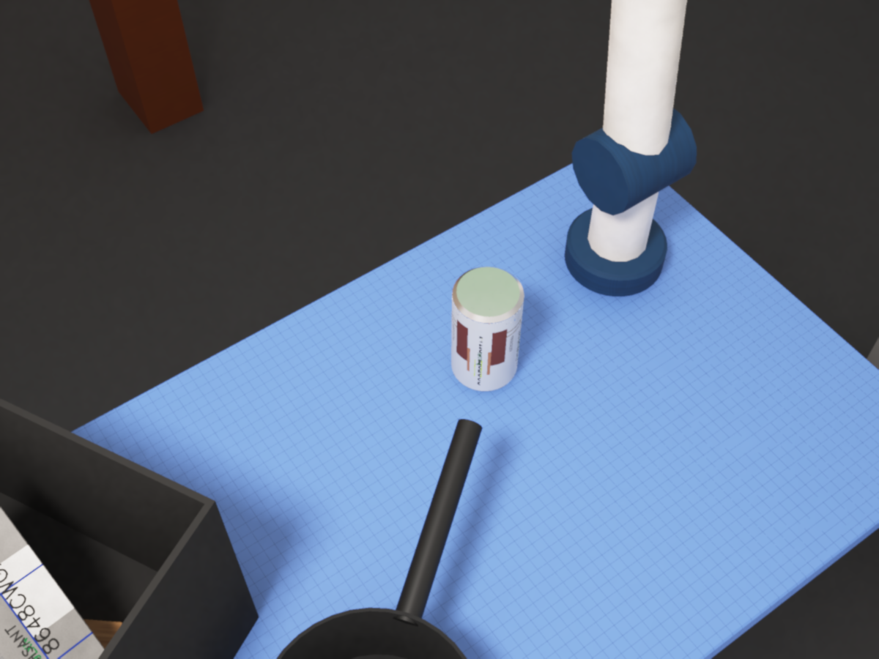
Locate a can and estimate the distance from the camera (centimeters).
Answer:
(486, 327), 97.0 centimeters

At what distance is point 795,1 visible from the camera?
2.850 m

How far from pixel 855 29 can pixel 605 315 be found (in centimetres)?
204.5

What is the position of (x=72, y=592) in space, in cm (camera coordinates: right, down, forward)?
(-32.0, 22.9, 93.7)

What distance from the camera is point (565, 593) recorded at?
938mm

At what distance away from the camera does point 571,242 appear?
1129 millimetres

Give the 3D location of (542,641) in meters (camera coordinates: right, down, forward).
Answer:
(0.088, 0.265, 0.913)

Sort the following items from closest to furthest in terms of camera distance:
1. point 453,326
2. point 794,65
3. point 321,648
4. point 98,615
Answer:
point 321,648 → point 98,615 → point 453,326 → point 794,65

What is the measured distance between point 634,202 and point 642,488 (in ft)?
0.882

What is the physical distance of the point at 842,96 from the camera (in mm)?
2633

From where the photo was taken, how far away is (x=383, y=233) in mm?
2377

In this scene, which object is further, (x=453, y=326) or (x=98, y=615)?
(x=453, y=326)

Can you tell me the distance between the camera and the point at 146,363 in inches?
85.59

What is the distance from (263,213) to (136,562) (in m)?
1.538

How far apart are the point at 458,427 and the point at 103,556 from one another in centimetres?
34.3

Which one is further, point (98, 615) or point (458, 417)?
point (458, 417)

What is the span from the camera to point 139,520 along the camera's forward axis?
0.852 meters

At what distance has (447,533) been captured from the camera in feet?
2.834
